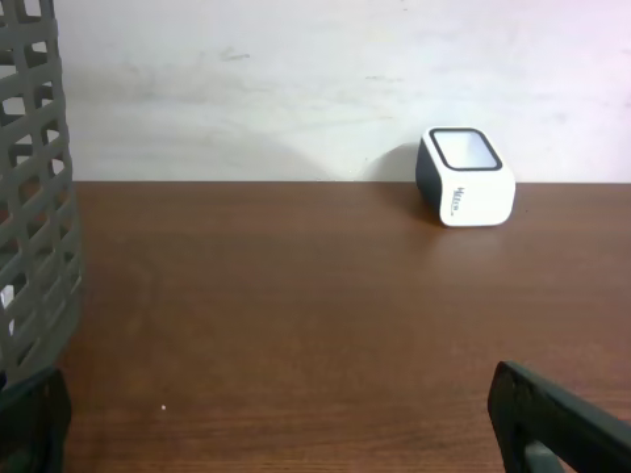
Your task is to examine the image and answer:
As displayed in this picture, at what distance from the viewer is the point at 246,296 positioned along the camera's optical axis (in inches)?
15.71

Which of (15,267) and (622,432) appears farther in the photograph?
(15,267)

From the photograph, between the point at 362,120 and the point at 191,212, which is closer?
the point at 191,212

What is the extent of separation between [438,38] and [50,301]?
1.736 feet

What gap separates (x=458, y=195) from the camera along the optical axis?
0.513 metres

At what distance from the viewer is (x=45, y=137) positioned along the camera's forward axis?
0.252m

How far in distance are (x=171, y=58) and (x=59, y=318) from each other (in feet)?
1.238

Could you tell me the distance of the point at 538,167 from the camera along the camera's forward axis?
661 mm

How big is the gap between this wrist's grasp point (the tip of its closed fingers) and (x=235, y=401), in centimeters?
22.3

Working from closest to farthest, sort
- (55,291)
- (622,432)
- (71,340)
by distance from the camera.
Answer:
(622,432)
(55,291)
(71,340)

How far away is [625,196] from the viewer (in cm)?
64.4

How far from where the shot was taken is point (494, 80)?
590 mm

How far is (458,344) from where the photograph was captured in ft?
1.181

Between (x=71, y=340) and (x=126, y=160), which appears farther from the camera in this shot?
(x=126, y=160)

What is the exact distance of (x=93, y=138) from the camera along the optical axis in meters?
0.581

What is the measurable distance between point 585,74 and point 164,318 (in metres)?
0.615

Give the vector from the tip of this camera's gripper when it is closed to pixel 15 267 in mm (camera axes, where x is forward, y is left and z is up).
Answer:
(131, 160, 17)

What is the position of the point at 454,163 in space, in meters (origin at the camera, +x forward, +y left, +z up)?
(0.529, -0.166, 0.088)

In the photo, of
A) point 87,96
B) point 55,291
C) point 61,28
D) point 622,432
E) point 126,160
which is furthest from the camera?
point 126,160

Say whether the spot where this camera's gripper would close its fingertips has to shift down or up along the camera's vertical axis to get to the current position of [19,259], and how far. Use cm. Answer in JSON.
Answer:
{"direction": "up", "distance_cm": 2.1}

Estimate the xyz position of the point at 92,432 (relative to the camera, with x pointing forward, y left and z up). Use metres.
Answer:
(0.266, 0.146, -0.129)

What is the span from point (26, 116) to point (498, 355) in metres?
0.371

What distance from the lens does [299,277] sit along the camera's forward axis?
0.429 metres

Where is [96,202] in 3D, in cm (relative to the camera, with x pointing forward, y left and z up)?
(54.7, 29.2, 4.5)

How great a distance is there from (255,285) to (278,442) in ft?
0.549

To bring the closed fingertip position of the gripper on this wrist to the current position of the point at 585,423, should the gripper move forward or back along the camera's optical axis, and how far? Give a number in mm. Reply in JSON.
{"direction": "back", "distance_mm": 24}

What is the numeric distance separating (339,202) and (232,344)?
292mm
